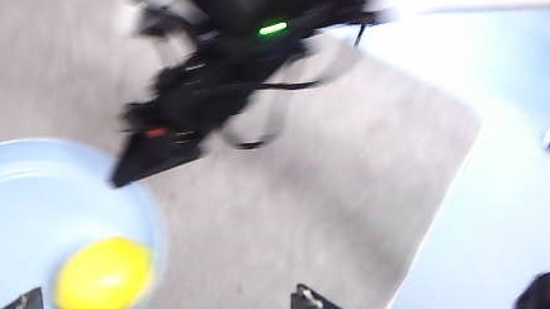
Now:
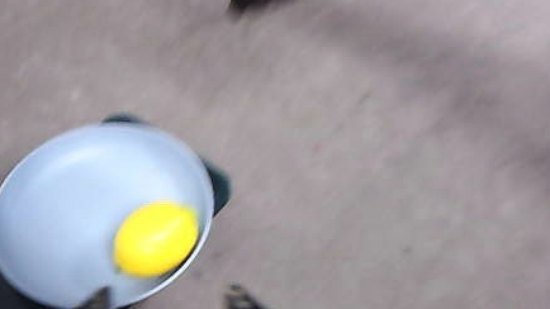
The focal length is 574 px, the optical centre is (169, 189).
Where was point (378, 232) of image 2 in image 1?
[220, 271]
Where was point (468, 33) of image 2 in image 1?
[305, 110]
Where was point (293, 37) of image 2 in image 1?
hidden
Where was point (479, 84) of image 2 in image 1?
[310, 153]
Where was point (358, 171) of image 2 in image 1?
[208, 218]
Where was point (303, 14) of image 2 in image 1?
hidden
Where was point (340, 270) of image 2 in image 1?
[186, 303]
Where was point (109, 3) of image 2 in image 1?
out of view
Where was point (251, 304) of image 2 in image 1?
on the gripper
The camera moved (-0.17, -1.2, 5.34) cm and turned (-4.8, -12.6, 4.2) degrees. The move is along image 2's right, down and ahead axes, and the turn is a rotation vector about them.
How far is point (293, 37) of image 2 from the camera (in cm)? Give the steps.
Match in image 1: hidden, so can't triangulate
Depth ≈ 70.0 cm
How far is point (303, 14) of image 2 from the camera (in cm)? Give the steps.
Match in image 1: hidden, so can't triangulate
Depth ≈ 72.4 cm
